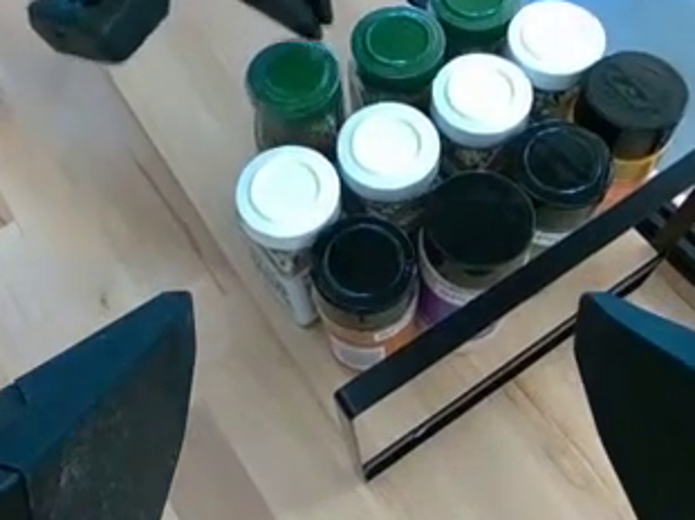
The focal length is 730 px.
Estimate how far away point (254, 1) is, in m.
0.31
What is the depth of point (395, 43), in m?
0.34
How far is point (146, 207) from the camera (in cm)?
48.9
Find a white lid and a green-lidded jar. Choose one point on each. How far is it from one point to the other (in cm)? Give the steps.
White lid: pixel (388, 142), depth ≈ 31.8 cm
Green-lidded jar: pixel (294, 75), depth ≈ 33.7 cm
Difference in the image plane ≈ 5.3 cm
Depth difference = 33.7 − 31.8 = 1.9 cm
Straight-line distance = √(difference in the image plane² + depth difference²) = √(5.3² + 1.9²) = 5.6 cm
